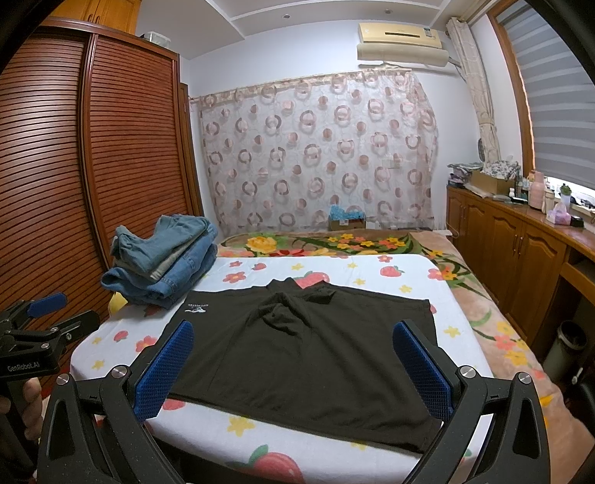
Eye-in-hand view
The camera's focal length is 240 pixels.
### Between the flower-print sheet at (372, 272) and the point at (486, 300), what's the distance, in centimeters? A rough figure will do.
The Euclidean distance from the flower-print sheet at (372, 272) to the point at (486, 300) measures 59 cm.

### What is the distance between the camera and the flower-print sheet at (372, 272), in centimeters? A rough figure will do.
Relative to the camera, the flower-print sheet at (372, 272) sits at a depth of 38 cm.

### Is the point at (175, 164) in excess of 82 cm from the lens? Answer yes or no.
yes

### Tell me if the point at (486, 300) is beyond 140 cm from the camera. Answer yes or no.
no

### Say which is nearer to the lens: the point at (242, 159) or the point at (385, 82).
For the point at (242, 159) versus the point at (385, 82), closer to the camera is the point at (385, 82).

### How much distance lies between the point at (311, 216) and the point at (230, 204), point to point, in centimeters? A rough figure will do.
The direct distance between the point at (311, 216) and the point at (230, 204) works out to 87 cm.

